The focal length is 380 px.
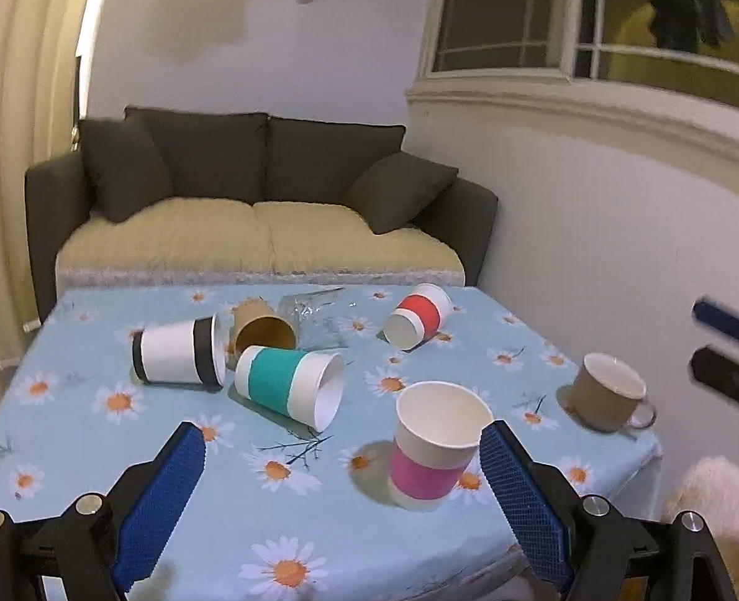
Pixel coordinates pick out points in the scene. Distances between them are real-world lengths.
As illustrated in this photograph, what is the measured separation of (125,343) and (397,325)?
0.36m

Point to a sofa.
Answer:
[256,207]

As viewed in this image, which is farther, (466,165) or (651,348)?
(466,165)

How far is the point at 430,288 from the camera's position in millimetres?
556

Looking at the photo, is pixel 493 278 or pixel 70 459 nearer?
pixel 70 459

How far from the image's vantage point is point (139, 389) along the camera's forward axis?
1.116 ft

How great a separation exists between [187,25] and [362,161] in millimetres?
933

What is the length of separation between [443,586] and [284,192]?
1356 mm

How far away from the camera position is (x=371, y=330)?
55.7 centimetres

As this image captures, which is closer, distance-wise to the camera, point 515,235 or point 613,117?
point 613,117

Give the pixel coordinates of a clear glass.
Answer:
[315,316]

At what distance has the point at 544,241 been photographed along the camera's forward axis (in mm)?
979

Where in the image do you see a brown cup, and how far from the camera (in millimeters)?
[262, 328], 405 millimeters

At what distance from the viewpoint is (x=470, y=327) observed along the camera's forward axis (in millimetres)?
625

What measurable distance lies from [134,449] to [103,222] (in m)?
0.86

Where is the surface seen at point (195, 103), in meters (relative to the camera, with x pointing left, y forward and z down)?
(0.671, 1.267, -0.796)

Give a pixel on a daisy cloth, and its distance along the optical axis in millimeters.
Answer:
(95,406), 300 millimeters

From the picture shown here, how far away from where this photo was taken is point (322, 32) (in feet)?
4.31

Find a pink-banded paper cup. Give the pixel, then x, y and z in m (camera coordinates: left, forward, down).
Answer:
(433, 446), at (-0.044, 0.239, 0.096)

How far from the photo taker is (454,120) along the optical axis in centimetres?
131.5

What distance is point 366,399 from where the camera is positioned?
1.336ft

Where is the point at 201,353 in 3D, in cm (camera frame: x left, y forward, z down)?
(16.0, 34.0, 4.9)

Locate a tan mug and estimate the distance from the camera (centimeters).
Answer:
[607, 393], 38.9 centimeters
